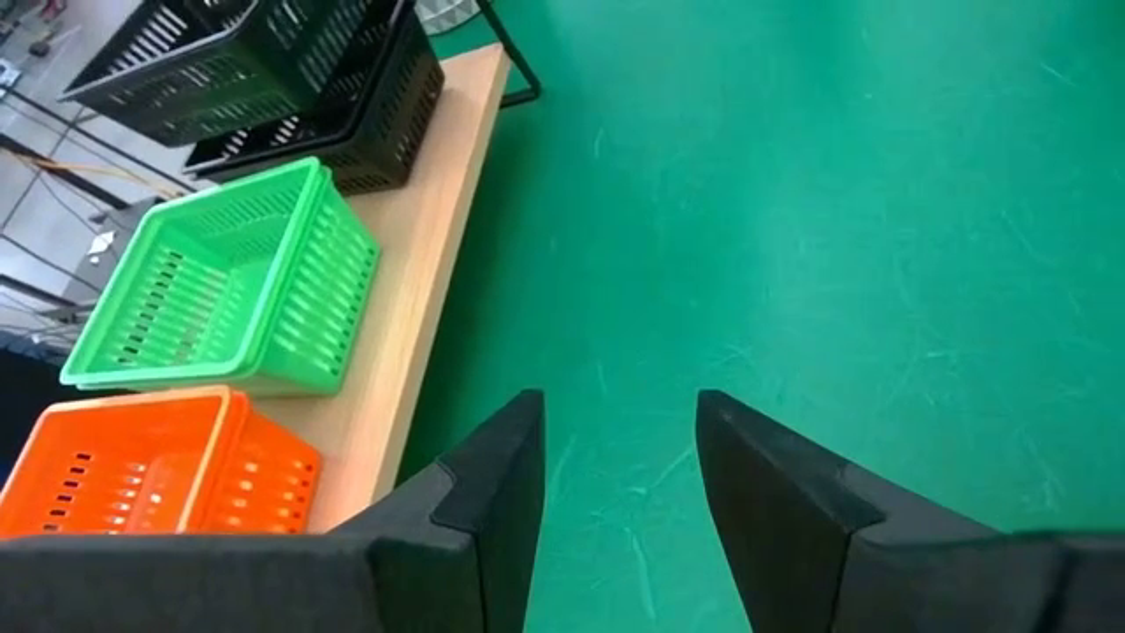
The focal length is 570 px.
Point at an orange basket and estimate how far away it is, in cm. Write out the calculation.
Position in the image: (162, 463)
Edges: (17, 462), (319, 458)
Apparent size = sqrt((319 - 17)^2 + (462 - 458)^2) = 302 px
Actual size ≈ 15.2 cm
Depth = focal length * actual size / apparent size = 570 * 15.2 / 302 = 28.7 cm
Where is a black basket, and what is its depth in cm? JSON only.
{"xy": [208, 67], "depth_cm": 27.2}
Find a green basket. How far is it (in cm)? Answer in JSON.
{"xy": [232, 301], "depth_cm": 35.6}
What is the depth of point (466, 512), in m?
0.062
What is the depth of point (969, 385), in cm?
20.8
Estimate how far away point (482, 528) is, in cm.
6.2
